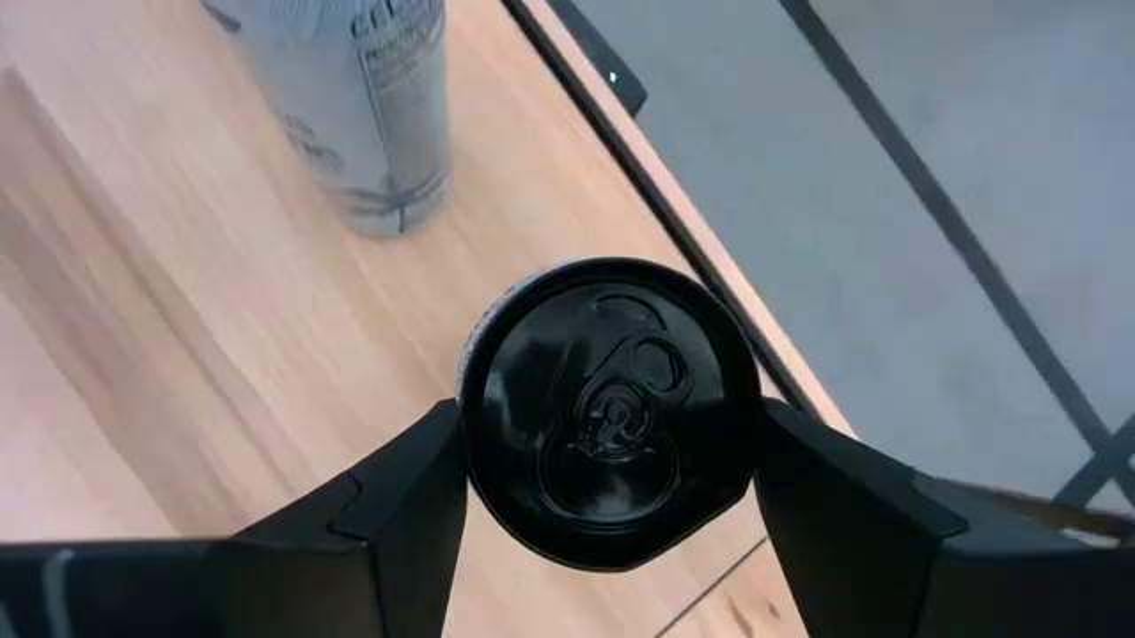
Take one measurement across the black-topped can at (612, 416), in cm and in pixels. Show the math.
Real size ≈ 5.6 cm
Edges: (589, 259), (634, 566)
Size in the image = sqrt((634 - 589)^2 + (566 - 259)^2) = 310 px
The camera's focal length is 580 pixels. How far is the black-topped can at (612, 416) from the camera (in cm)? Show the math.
Distance from the camera = focal length * real size / size in the image = 580 * 5.6 / 310 = 10.5 cm
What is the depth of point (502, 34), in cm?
28.4
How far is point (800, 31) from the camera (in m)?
1.38
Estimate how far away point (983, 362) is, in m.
1.41
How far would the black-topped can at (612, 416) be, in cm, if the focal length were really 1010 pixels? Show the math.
Distance from the camera = focal length * real size / size in the image = 1010 * 5.6 / 310 = 18.2 cm
